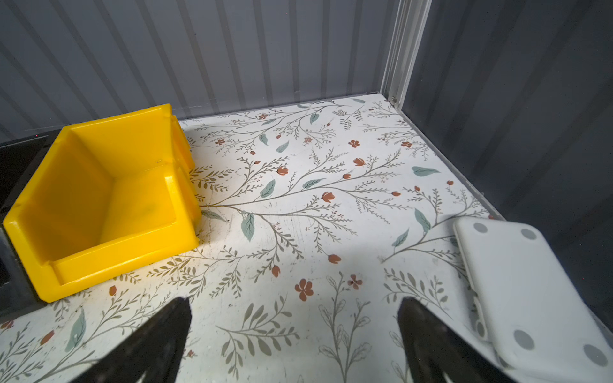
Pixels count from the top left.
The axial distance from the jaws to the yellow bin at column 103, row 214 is 14.6 centimeters.
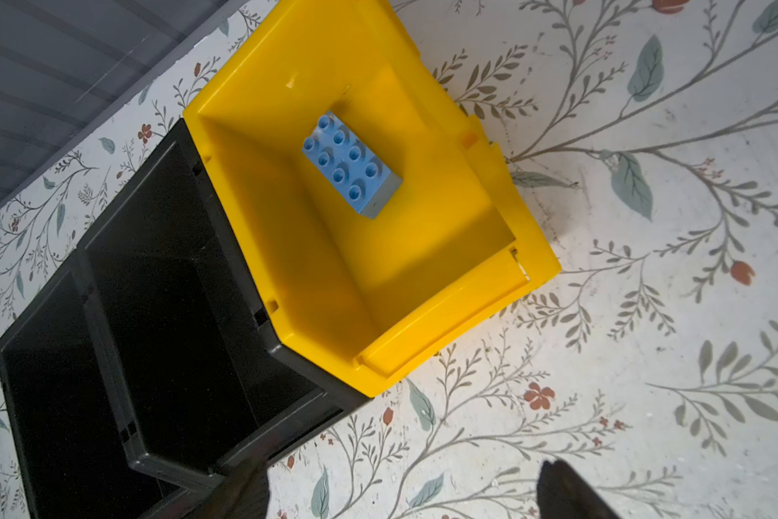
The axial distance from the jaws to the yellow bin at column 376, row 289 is 15.0 centimeters.
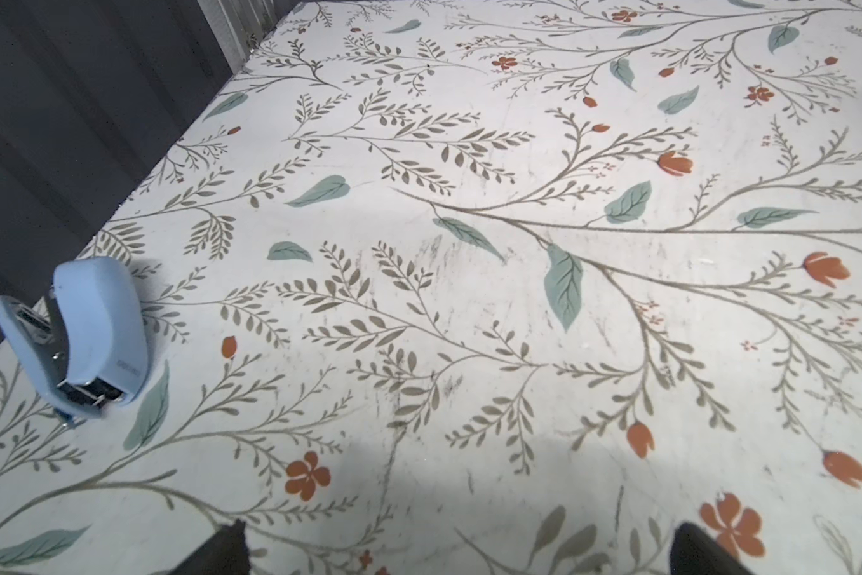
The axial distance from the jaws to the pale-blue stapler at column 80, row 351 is 6.3 centimeters.
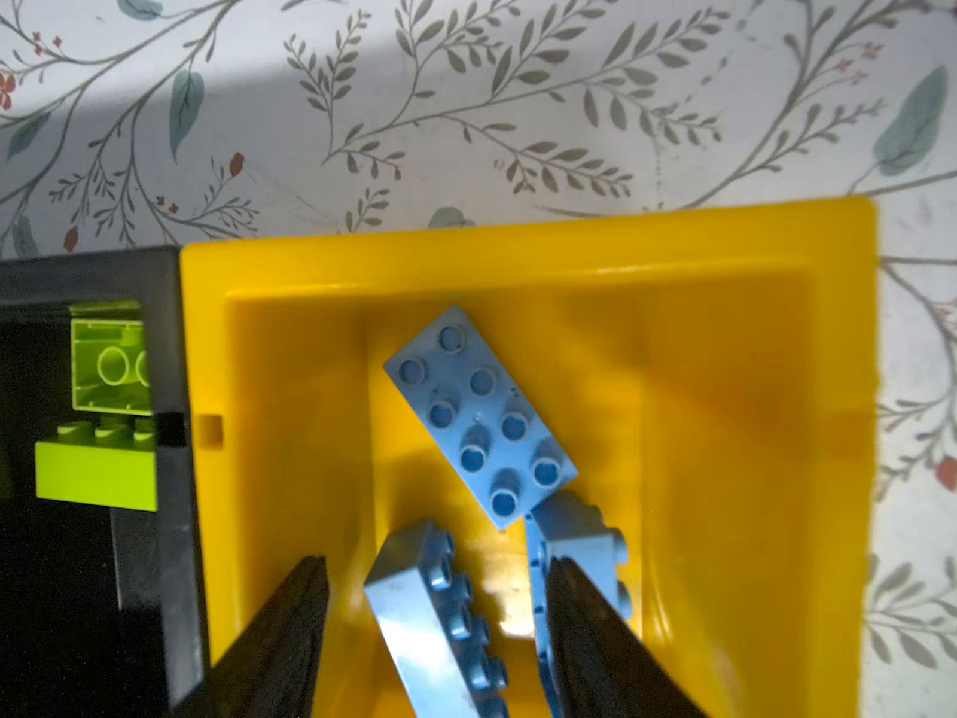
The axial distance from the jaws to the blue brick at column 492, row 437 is 4.0 centimeters.
